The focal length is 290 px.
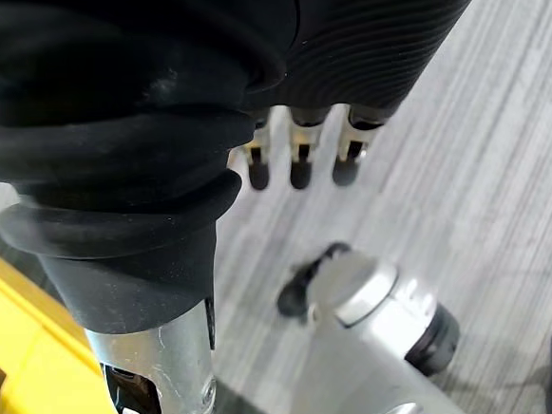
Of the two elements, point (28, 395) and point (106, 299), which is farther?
point (28, 395)

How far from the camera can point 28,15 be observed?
0.117 ft

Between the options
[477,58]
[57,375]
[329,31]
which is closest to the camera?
[329,31]

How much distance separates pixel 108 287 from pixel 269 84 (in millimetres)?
62

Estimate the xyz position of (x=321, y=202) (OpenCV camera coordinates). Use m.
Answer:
(0.096, -0.009, 0.613)

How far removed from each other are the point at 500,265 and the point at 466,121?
29.4 centimetres

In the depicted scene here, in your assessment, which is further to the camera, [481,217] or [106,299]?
[481,217]

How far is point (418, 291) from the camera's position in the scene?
0.24 meters

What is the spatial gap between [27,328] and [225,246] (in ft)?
1.24

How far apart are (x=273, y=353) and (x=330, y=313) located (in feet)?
1.31

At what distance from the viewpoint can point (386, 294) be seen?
0.24 m

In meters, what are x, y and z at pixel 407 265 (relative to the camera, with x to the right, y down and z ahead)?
(0.263, 0.118, 0.584)

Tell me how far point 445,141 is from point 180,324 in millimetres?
662

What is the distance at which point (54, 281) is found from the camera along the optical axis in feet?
0.21

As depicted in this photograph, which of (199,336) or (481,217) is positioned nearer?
(199,336)

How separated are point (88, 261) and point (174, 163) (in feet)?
0.10

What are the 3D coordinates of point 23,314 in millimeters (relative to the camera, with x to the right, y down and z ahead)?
(-439, 187, 465)

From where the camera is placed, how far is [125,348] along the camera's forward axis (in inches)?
2.84

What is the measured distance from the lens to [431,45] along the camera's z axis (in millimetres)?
82

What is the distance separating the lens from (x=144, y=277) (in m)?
0.07

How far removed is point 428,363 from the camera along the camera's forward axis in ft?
0.77

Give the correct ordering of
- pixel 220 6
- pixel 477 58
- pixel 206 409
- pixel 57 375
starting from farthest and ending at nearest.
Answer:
pixel 477 58, pixel 57 375, pixel 206 409, pixel 220 6

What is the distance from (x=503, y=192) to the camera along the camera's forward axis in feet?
1.91
